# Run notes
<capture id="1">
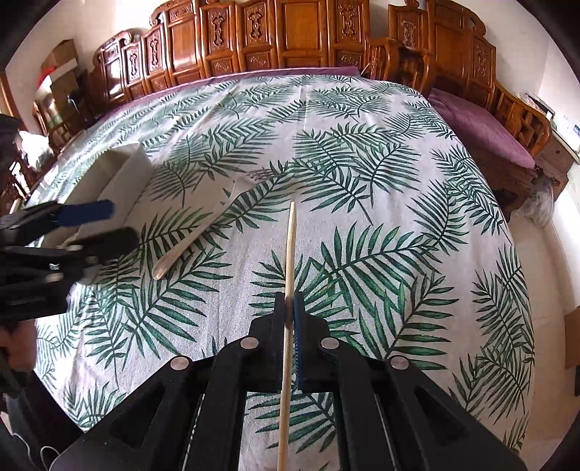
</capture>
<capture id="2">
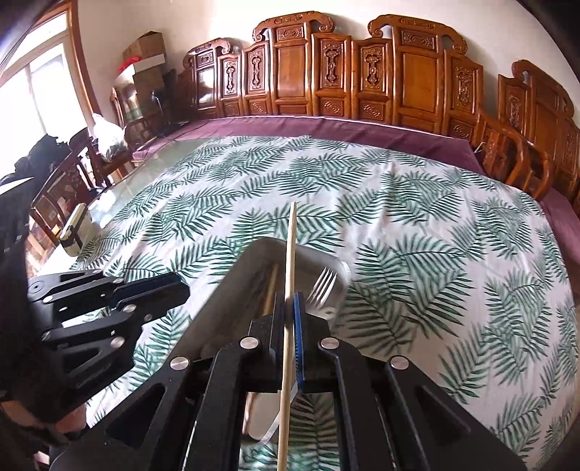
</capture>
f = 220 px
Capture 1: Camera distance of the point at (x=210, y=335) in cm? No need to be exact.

16 cm

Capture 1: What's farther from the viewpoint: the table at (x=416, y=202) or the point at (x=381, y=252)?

the table at (x=416, y=202)

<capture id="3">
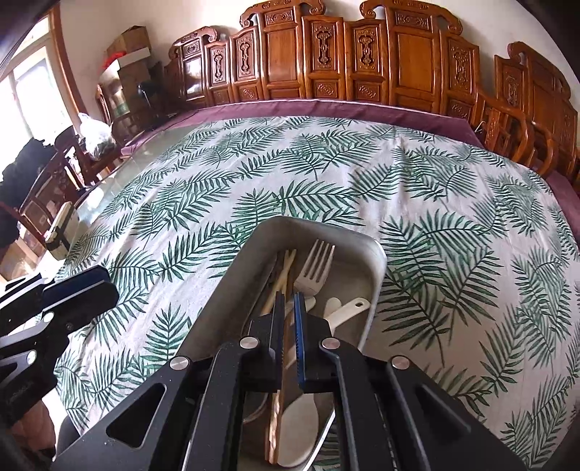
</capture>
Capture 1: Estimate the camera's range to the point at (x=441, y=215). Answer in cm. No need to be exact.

20 cm

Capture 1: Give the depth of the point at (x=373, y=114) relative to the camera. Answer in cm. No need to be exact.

33 cm

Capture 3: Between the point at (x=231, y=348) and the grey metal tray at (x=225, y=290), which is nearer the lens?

the point at (x=231, y=348)

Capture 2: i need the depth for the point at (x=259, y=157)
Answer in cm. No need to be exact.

54 cm

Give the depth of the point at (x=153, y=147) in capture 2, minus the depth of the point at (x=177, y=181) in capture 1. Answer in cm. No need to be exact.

88 cm

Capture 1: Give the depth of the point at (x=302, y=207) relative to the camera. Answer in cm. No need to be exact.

22 cm

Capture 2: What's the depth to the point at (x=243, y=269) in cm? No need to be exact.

26 cm

